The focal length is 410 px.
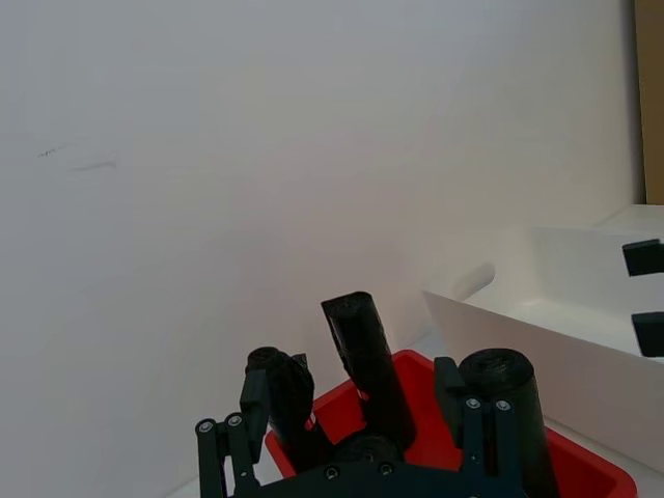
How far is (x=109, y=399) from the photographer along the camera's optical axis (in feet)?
1.340

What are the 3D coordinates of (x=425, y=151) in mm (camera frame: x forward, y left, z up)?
(558, -125, 124)

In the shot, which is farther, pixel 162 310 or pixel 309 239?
pixel 309 239

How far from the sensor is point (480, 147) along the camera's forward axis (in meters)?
0.602

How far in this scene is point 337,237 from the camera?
1.675 feet

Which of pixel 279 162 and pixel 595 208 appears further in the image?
pixel 595 208

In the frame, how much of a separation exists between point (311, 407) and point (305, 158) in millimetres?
272

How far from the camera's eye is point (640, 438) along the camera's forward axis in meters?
0.316

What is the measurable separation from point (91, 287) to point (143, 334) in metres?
0.069

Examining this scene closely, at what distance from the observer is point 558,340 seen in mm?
327

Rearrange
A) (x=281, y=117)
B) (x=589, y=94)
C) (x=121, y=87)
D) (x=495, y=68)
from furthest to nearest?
(x=589, y=94), (x=495, y=68), (x=281, y=117), (x=121, y=87)

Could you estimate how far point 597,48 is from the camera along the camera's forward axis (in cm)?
69.7

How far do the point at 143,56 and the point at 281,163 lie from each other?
17.1 centimetres

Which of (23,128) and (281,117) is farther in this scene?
(281,117)

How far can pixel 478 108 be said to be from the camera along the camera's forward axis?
591 millimetres

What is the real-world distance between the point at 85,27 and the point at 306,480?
42.2cm

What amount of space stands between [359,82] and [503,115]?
9.97 inches

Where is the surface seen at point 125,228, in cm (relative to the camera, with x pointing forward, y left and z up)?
(40.0, 20.6, 1.4)

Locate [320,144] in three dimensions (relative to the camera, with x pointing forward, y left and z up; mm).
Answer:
(486, 17, 116)

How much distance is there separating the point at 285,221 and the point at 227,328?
137 mm

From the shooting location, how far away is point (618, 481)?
259 mm

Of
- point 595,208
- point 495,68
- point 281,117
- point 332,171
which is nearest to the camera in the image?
point 281,117

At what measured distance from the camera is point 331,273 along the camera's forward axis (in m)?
0.512
